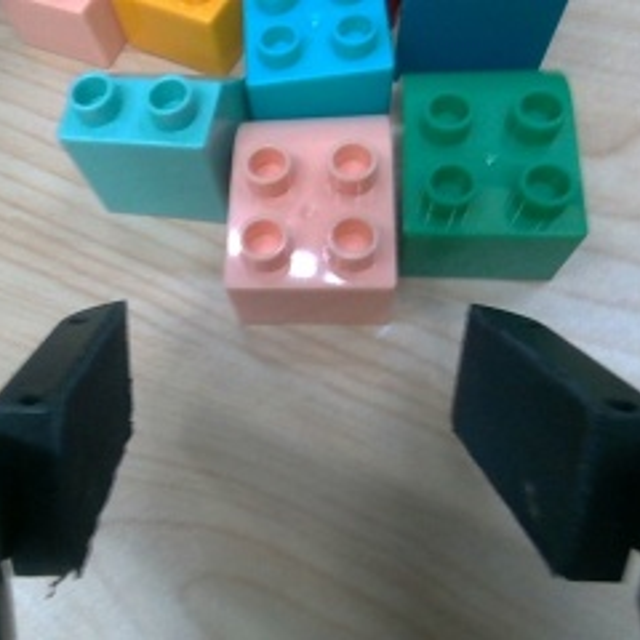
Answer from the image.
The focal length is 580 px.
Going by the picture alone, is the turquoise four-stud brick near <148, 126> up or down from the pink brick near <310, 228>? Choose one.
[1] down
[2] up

2

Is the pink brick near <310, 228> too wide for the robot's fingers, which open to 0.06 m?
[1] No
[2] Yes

1

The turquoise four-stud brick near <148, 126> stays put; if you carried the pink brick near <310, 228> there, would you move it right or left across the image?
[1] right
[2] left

2

